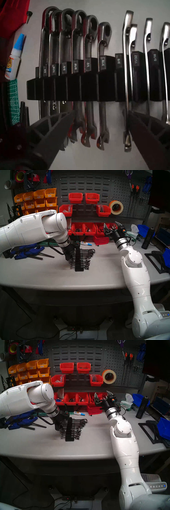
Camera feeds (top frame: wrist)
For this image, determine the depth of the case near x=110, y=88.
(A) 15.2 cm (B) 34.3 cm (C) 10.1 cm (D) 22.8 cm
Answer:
C
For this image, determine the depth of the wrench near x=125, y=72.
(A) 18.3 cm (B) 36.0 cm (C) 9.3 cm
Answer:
C
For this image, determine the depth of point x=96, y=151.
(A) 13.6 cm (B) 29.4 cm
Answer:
A
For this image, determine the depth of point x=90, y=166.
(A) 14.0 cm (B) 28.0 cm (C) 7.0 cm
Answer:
A
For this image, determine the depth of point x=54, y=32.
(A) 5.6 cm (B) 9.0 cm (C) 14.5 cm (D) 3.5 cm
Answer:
C
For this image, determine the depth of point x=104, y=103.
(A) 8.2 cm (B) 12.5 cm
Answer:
B
